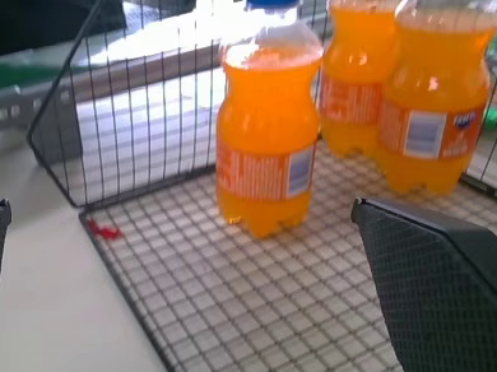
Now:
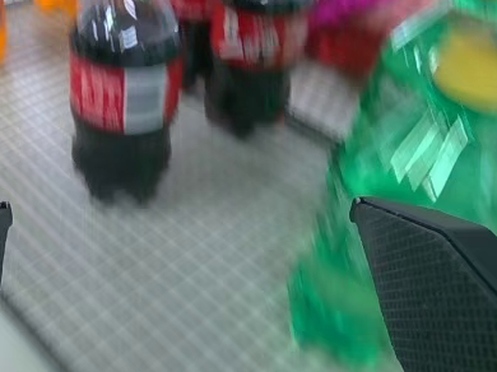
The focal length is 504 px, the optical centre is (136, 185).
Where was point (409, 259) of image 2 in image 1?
on the gripper
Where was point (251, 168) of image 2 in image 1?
out of view
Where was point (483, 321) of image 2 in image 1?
on the gripper
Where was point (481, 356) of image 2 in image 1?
on the gripper
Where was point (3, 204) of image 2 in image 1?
on the gripper
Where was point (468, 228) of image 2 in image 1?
on the gripper
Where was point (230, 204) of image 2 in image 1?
out of view
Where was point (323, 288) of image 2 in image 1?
out of view
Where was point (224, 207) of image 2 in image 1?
out of view
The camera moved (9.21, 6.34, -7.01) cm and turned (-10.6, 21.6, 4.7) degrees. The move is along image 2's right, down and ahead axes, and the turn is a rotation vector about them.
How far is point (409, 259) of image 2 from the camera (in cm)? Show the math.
Match in image 1: it moves with the camera, so can't triangulate
Depth by eye ≈ 8.3 cm
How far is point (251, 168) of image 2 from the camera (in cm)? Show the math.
Match in image 1: out of view, so can't triangulate
Depth by eye ≈ 35.8 cm
